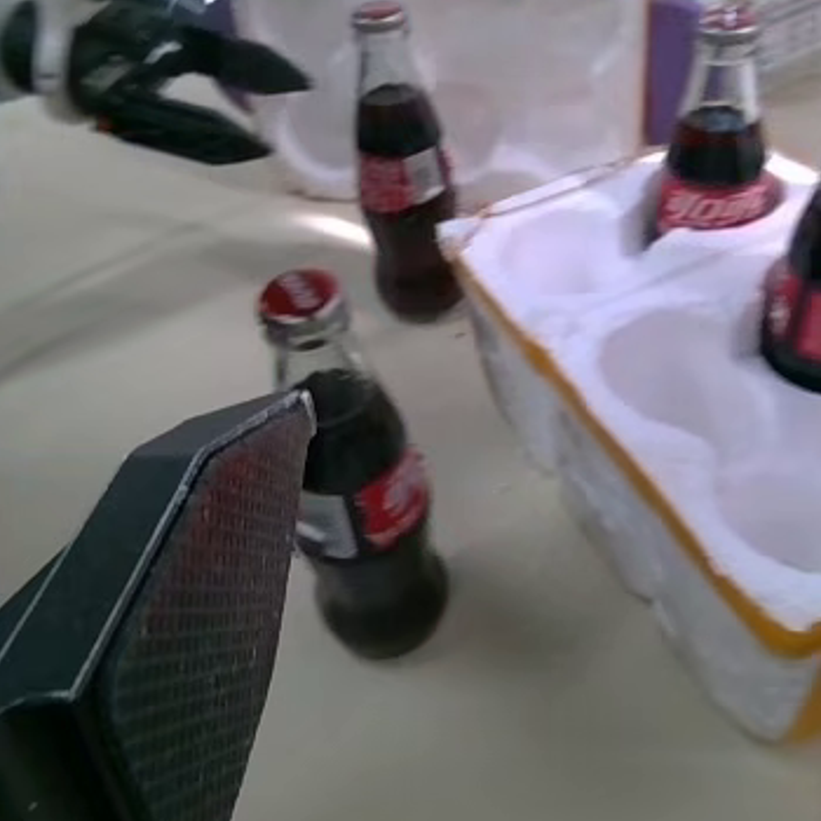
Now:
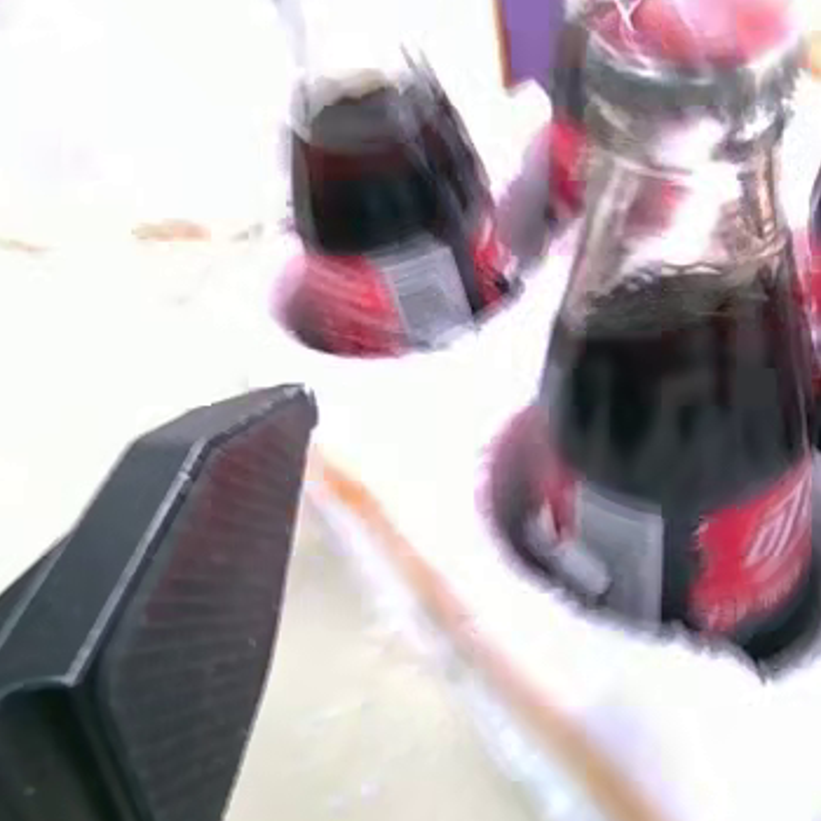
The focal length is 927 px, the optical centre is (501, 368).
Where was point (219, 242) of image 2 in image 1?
hidden
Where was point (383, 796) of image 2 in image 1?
[500, 531]
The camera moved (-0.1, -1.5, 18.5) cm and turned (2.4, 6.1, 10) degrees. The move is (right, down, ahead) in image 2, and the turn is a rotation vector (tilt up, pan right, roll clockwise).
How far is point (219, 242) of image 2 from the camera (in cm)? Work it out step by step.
Match in image 1: hidden, so can't triangulate
Depth by eye ≈ 43.9 cm
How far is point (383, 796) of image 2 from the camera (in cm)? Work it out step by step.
Match in image 1: (500, 531)
Lens distortion: small
With the camera's turn undone = (500, 531) rotated by (-2.4, -6.1, -10) degrees = (433, 578)
Disparity in y = 578 − 796 = -218 px
Pixels from centre = 578 − 368 = 210 px
Depth = (focal length × move down − pixels from centre × move ahead) / disparity = (927 × (-1.5) − 210 × 18.5) / (-218) = (-1390.5 − 3885) / (-218) = -5275.5 / (-218) = 24.2 cm
